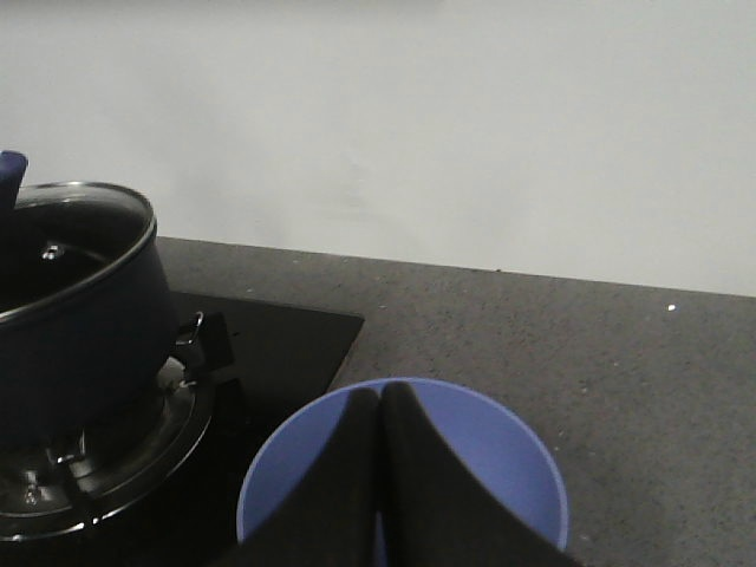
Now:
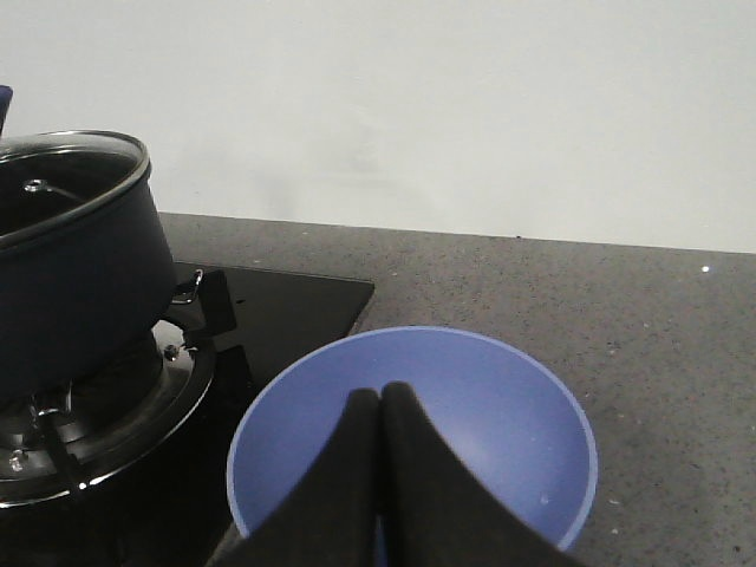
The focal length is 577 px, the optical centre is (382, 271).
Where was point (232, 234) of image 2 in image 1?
[224, 261]
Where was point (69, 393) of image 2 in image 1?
[82, 437]
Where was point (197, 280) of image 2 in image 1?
[198, 322]
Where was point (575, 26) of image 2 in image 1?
[555, 83]
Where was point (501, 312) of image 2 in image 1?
[483, 348]
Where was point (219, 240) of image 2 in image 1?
[212, 267]
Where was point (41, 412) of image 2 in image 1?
[60, 459]
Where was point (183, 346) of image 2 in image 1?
[183, 381]
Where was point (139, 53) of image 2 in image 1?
[137, 86]
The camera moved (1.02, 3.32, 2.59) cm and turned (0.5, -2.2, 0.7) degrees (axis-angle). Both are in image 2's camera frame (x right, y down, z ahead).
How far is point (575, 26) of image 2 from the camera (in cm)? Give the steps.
Match in image 1: (555, 83)
Lens distortion: small
Corrected for the turn = (555, 83) rotated by (-0.5, 2.2, -0.7) degrees = (577, 84)
Disparity in y = 84 - 26 = 58 px
Pixels from centre = 84 - 271 = -187 px
Depth = (focal length * move down - pixels from centre * move ahead) / disparity = (577 * 3.32 - (-187) * 2.59) / 58 = (1915.64 - (-484.33)) / 58 = 2399.97 / 58 = 41.4 cm
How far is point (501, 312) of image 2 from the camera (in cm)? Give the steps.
Match in image 1: (483, 348)
Lens distortion: small
Corrected for the turn = (483, 348) rotated by (-0.5, 2.2, -0.7) degrees = (507, 352)
Disparity in y = 352 - 312 = 40 px
Pixels from centre = 352 - 271 = 81 px
Depth = (focal length * move down - pixels from centre * move ahead) / disparity = (577 * 3.32 - 81 * 2.59) / 40 = (1915.64 - 209.79) / 40 = 1705.85 / 40 = 42.6 cm
